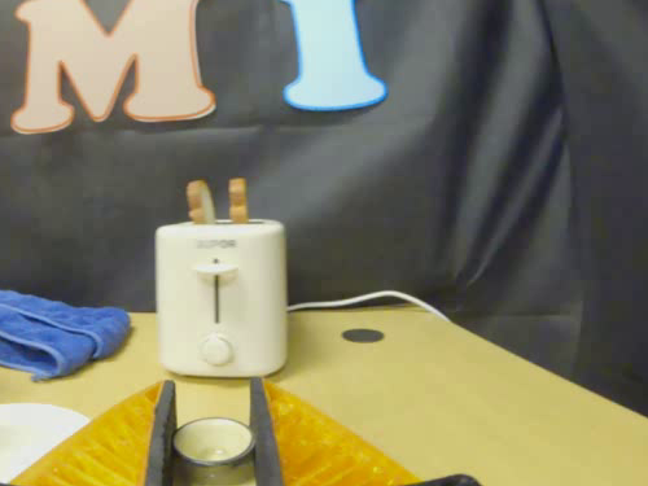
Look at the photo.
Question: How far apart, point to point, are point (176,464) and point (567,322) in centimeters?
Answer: 78.5 centimeters.

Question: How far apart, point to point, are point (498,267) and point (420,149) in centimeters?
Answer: 29.3 centimeters.

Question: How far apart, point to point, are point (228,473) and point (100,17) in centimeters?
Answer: 83.3 centimeters.

